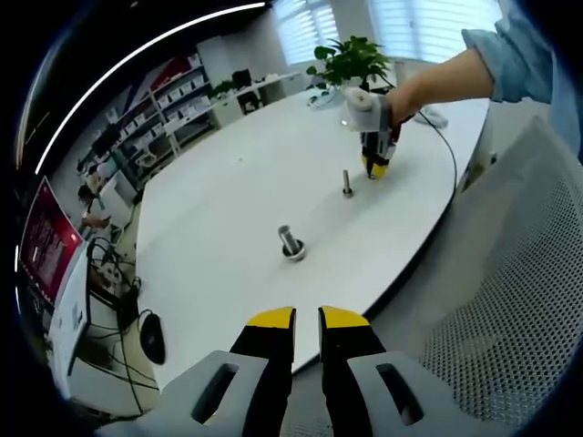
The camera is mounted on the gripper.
**How far is point [297, 156] from me, looking through this camera?**
21.5 inches.

**How far is point [414, 264] from me, looking through this camera?**
10.4 inches.

**How far is point [460, 187] from me, looking through this camera?**
13.0 inches.

